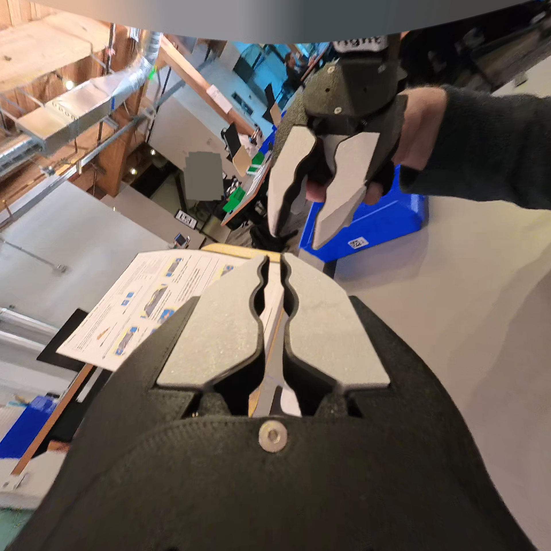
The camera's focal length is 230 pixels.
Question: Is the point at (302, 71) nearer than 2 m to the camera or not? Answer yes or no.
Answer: No

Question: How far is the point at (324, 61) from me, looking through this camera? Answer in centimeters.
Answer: 447.1 cm

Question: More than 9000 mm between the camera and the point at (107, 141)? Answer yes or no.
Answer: No

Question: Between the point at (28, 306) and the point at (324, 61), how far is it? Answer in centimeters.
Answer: 645.4 cm

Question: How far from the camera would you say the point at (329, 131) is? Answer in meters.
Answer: 0.196 m

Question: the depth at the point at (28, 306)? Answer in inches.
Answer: 127.0 in

